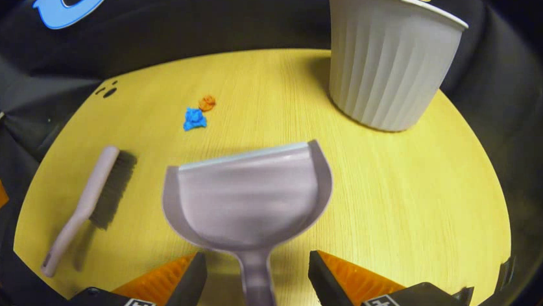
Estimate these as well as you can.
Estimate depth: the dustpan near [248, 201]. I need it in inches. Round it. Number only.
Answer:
9
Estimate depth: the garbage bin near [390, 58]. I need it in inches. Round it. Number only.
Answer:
8
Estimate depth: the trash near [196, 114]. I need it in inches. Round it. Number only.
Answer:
13
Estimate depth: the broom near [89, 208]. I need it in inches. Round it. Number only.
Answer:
7
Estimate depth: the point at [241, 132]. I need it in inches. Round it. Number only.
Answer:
13
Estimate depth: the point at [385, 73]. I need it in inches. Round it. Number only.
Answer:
9
